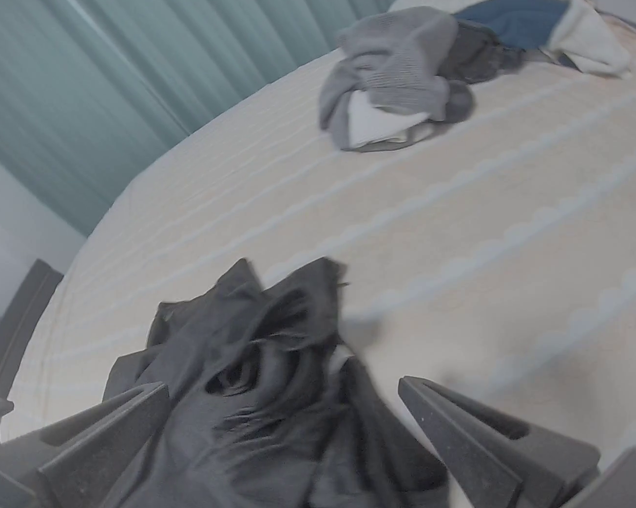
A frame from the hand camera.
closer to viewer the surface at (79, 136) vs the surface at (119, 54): the surface at (119, 54)
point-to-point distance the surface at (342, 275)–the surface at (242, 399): 121 mm
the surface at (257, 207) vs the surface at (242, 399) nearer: the surface at (242, 399)
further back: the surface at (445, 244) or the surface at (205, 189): the surface at (205, 189)
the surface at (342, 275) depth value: 209 mm
